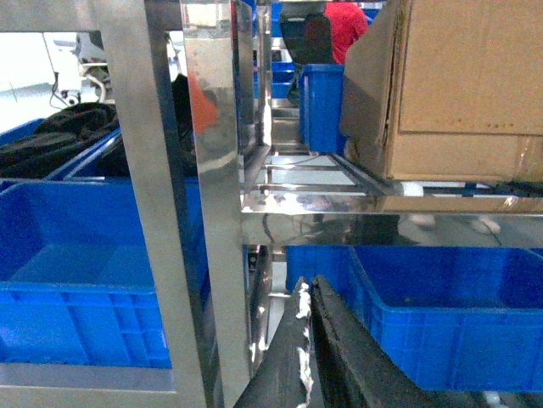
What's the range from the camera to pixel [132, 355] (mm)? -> 467 mm
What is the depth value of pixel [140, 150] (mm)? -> 290 mm
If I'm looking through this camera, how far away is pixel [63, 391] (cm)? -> 44.8 cm
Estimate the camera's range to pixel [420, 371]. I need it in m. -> 0.589 m
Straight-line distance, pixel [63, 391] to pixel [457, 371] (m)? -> 0.606 m
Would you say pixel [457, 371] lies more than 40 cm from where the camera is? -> Yes
